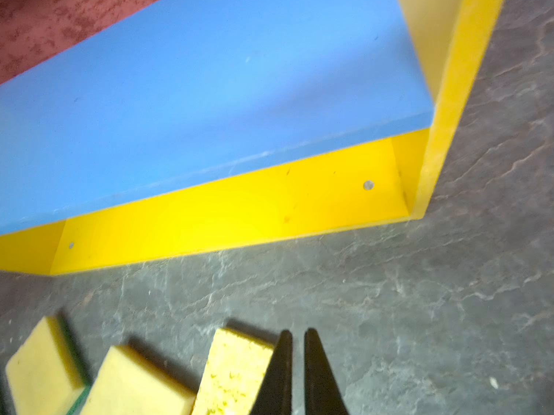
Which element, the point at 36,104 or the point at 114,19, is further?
the point at 114,19

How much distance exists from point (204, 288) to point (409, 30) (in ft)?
0.923

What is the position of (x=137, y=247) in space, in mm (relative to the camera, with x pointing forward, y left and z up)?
(334, 178, -48)

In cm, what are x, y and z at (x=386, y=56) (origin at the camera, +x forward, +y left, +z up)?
(11.9, -5.5, 7.1)

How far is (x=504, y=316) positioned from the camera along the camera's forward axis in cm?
17.4

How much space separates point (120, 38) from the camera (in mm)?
255

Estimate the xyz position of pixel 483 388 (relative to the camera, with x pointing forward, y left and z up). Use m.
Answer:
(0.167, -0.147, -0.120)

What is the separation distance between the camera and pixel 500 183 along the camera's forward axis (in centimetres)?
20.0

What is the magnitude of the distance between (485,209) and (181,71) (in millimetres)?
268

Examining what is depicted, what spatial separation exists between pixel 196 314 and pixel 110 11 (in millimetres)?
436

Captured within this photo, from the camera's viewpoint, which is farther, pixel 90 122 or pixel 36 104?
pixel 36 104

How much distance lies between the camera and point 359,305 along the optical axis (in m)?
0.217

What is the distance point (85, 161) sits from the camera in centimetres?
19.9

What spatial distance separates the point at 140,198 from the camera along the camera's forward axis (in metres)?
0.170

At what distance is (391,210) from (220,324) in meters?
0.203

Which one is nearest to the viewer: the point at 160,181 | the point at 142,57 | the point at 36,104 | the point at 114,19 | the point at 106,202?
the point at 160,181

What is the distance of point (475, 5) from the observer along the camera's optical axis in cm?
6.6

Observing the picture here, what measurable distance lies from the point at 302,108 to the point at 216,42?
0.337 feet

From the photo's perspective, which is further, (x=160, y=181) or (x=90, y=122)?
(x=90, y=122)

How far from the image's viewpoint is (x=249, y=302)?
10.25 inches

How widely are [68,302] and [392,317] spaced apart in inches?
16.83

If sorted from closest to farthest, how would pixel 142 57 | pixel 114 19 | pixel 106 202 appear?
pixel 106 202 → pixel 142 57 → pixel 114 19

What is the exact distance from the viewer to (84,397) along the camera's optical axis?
30.8 centimetres
